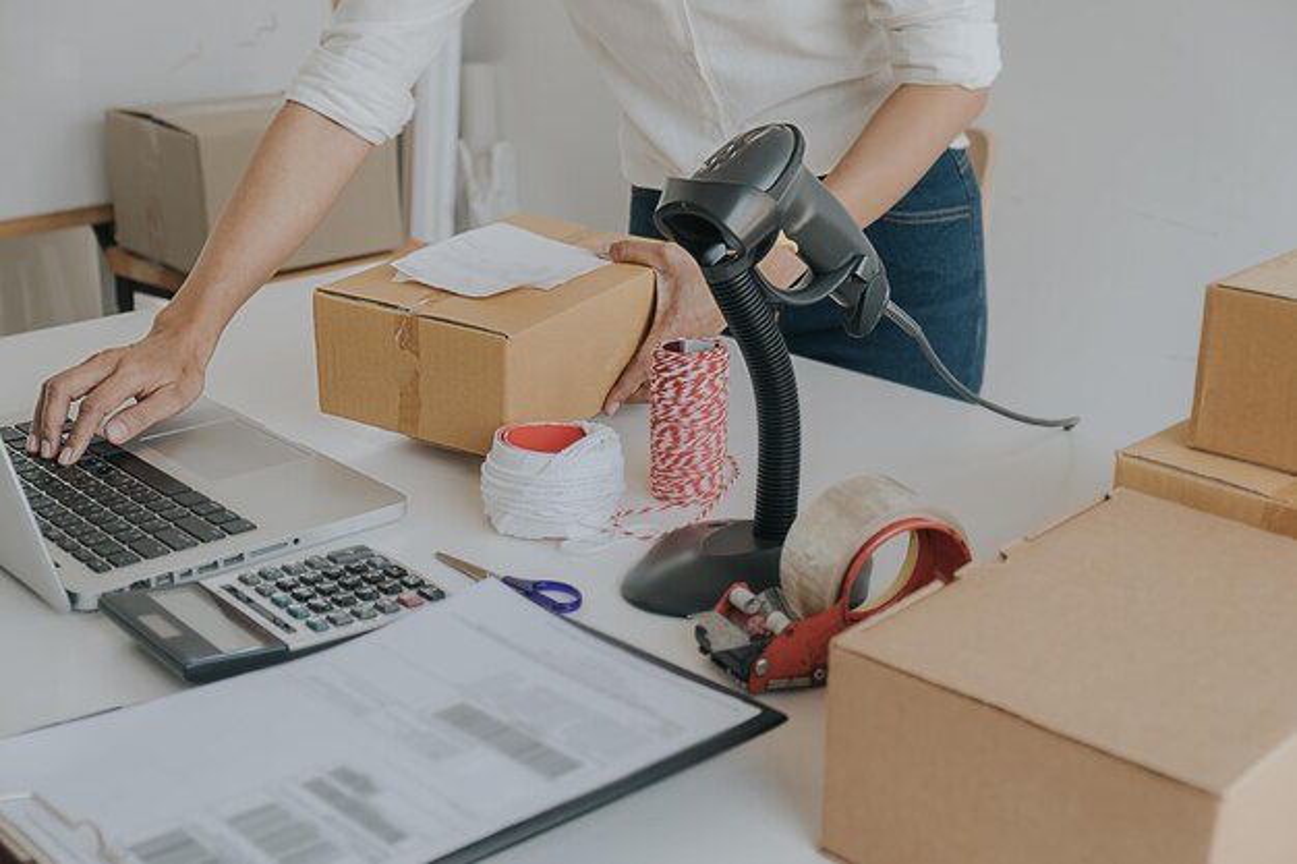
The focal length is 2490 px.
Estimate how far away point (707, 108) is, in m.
1.946
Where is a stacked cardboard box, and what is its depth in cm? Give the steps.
Position in the image: (208, 170)
Endpoints: (108, 160), (400, 216)
Size in the image = sqrt((400 - 108)**2 + (216 - 160)**2) = 297 px
Real size ~ 34.7 cm
Depth = focal length * real size / size in the image = 2490 * 34.7 / 297 = 290.9 cm
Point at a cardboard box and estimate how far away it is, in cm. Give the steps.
Position in the image: (477, 349)
Endpoints: (320, 369), (647, 328)
Size in the image = sqrt((647 - 320)**2 + (369 - 328)**2) = 330 px
Real size ~ 21.6 cm
Depth = focal length * real size / size in the image = 2490 * 21.6 / 330 = 163.0 cm
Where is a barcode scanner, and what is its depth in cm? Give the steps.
Position in the image: (751, 303)
Endpoints: (709, 606), (796, 129)
Size in the image = sqrt((796 - 709)**2 + (606 - 129)**2) = 485 px
Real size ~ 27.0 cm
Depth = focal length * real size / size in the image = 2490 * 27.0 / 485 = 138.6 cm
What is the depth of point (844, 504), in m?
1.336
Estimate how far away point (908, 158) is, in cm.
176.5
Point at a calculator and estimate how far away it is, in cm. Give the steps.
Position in the image: (270, 612)
Endpoints: (129, 632), (431, 583)
Size in the image = sqrt((431 - 129)**2 + (632 - 583)**2) = 306 px
Real size ~ 16.9 cm
Depth = focal length * real size / size in the image = 2490 * 16.9 / 306 = 137.5 cm
